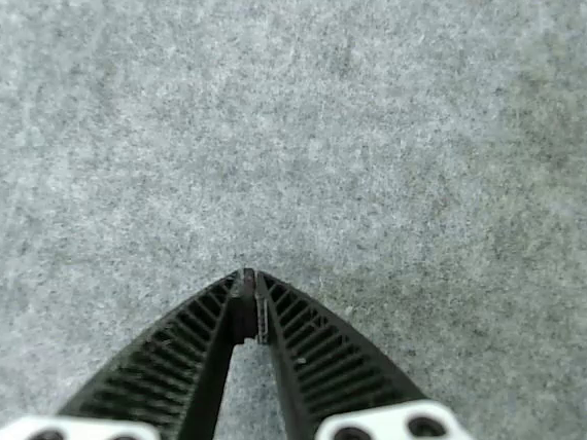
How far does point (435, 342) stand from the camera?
137 millimetres

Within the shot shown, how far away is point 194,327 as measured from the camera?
105 millimetres

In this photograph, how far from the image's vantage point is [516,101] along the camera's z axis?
0.142 meters

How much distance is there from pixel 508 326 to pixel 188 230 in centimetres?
9.6

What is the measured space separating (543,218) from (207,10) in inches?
4.70

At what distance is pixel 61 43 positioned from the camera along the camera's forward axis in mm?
146

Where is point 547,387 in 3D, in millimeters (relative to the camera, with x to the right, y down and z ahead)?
(70, 46, 135)

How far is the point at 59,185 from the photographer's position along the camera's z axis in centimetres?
14.3

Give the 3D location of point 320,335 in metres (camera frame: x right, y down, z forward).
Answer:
(0.006, 0.024, 0.098)

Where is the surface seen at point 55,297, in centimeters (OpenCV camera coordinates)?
(-7.2, 2.3, 14.0)

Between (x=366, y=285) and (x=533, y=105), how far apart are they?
0.240 feet

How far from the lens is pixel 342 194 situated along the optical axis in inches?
5.53

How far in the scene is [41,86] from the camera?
14.5cm

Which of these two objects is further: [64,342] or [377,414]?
[64,342]

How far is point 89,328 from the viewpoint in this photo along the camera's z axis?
0.454ft

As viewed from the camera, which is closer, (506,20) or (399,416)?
(399,416)

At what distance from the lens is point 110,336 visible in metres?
0.138

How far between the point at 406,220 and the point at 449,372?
44 millimetres

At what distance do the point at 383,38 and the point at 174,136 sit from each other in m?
0.071

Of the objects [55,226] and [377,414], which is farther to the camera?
[55,226]

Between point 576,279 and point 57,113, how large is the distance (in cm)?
16.3
